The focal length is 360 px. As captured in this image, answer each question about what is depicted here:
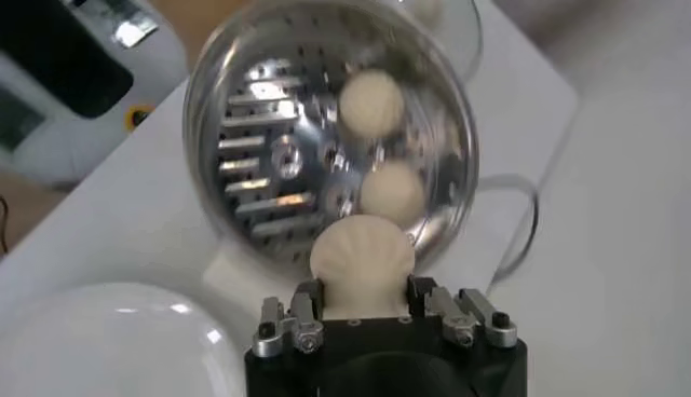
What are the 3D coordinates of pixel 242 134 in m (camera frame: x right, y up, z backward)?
(-0.111, 0.074, -0.370)

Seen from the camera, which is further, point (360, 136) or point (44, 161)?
point (44, 161)

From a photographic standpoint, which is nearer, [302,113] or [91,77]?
[302,113]

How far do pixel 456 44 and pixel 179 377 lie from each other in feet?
2.23

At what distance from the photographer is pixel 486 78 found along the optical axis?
66.2 cm

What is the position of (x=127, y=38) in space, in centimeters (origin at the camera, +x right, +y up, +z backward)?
(-60.3, 45.6, -96.1)

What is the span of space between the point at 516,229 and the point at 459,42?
35.5 cm

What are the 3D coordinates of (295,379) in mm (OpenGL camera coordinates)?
(-19, -63, -129)

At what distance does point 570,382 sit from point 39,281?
24.94 inches

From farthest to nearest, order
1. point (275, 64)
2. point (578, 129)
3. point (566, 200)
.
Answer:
point (578, 129)
point (566, 200)
point (275, 64)

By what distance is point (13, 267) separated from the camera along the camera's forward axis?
0.41 metres

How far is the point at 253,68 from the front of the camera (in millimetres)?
377

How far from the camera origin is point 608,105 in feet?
2.19

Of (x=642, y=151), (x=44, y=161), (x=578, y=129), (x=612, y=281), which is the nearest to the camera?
(x=612, y=281)

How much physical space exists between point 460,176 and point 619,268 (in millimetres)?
254

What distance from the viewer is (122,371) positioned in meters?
0.43

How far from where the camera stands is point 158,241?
46.9 cm

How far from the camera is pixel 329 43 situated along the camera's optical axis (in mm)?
409

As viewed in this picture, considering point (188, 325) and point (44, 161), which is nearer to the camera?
point (188, 325)

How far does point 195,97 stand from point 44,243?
292 mm

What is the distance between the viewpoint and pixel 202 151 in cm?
34.1

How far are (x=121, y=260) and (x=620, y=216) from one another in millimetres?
674

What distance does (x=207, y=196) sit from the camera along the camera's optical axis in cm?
33.2
